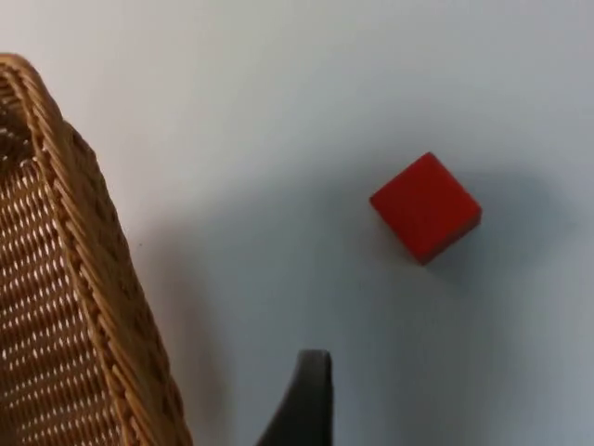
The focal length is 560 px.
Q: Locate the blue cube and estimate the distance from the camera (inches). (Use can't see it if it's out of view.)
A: can't see it
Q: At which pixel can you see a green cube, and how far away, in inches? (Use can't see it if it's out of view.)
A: can't see it
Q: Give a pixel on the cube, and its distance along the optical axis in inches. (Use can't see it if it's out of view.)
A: (426, 205), 13 inches
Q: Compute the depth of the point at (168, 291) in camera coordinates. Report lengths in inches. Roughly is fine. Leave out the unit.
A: 17
